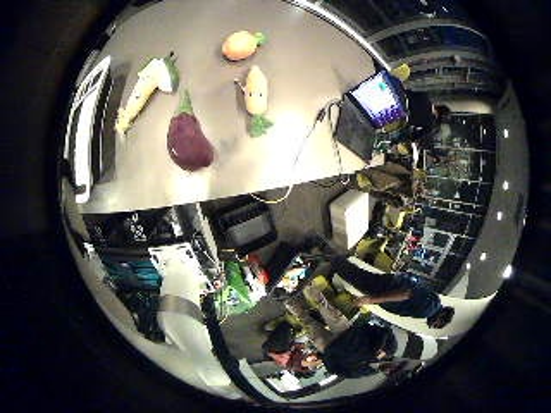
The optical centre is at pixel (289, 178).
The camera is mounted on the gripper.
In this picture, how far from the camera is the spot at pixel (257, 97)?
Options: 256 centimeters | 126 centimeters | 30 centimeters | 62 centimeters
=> 30 centimeters
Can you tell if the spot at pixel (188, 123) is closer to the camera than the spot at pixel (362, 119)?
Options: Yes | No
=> Yes
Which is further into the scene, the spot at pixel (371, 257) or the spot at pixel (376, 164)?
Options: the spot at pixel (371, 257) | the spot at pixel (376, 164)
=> the spot at pixel (371, 257)
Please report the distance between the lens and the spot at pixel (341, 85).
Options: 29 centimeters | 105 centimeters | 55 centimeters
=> 55 centimeters
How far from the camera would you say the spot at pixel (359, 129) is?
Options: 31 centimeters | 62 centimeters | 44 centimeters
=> 62 centimeters
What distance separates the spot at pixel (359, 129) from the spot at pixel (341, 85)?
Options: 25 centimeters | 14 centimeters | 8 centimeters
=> 25 centimeters
